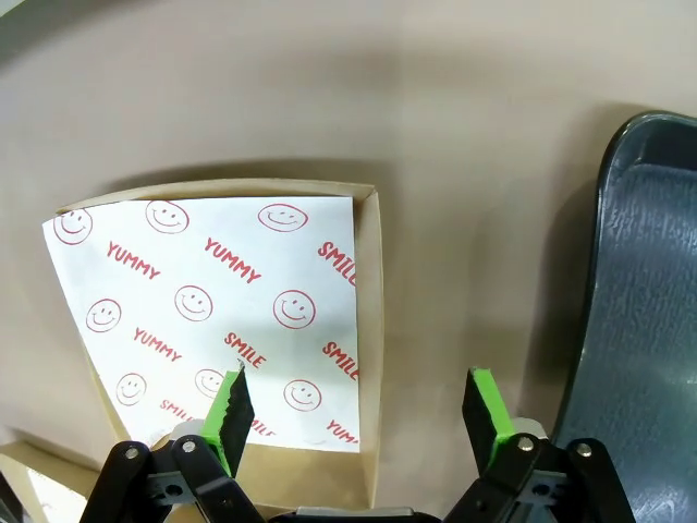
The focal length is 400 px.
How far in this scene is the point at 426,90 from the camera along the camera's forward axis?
4.94 inches

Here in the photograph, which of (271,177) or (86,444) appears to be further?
(86,444)

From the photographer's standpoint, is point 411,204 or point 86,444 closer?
point 411,204

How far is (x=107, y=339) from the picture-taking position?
15.1cm

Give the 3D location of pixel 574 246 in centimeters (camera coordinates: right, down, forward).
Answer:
(8.7, -0.9, 13.9)

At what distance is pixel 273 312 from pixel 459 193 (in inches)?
3.38

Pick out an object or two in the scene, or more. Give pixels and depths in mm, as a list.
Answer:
- empty box (206, 288): 157 mm

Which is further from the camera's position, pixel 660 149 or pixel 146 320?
pixel 146 320

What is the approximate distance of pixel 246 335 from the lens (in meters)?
0.16

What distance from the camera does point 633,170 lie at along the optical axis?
0.13 meters

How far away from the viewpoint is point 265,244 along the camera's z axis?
0.15 m

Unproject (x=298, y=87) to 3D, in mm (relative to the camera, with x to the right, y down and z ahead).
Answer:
(-19, -65, 130)

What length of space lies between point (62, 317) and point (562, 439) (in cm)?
27.2

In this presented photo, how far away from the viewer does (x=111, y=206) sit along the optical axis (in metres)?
0.13

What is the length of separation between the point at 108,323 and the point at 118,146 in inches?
3.01

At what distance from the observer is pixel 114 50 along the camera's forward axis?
0.13 metres

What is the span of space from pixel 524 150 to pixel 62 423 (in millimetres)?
315

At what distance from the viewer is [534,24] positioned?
11.2 centimetres
